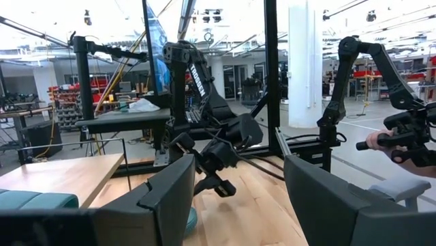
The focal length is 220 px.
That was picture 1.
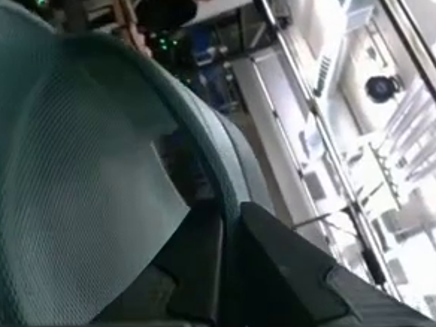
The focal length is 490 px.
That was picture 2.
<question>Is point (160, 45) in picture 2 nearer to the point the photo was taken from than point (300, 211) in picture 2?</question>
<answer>yep</answer>
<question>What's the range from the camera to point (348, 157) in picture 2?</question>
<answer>The depth is 4970 millimetres.</answer>
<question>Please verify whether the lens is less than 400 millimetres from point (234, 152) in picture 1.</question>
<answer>nope</answer>
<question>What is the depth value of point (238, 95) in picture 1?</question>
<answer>Looks like 4373 millimetres.</answer>
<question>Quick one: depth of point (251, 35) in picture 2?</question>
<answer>Roughly 4911 millimetres.</answer>
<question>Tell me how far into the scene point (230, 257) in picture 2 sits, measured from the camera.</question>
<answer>Estimated at 95 millimetres.</answer>
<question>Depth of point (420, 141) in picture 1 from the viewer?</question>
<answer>490 millimetres from the camera.</answer>
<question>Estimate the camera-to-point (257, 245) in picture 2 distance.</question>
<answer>83 millimetres or so.</answer>
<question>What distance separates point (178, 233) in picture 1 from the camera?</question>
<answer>79 millimetres.</answer>
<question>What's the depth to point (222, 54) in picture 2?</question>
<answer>Estimated at 4899 millimetres.</answer>
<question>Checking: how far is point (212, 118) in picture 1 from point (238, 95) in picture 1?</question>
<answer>I'd say 3913 millimetres.</answer>
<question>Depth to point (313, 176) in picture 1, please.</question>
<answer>80 millimetres.</answer>
